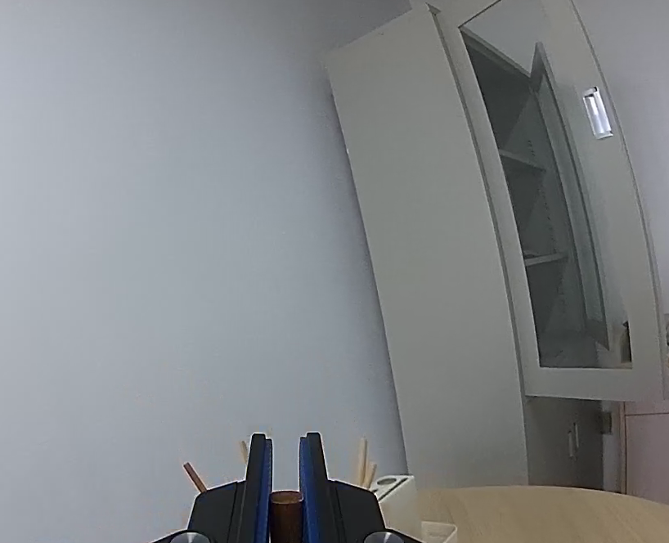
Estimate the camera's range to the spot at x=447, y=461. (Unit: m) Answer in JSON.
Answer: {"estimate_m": 1.323}
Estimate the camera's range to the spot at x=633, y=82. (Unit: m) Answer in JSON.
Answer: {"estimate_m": 1.658}
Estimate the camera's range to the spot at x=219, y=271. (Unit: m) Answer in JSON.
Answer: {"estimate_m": 1.159}
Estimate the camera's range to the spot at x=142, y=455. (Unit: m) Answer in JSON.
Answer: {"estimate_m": 0.915}
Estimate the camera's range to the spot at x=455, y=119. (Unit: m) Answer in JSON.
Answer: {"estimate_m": 1.234}
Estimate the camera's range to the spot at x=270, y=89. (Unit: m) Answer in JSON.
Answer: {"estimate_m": 1.428}
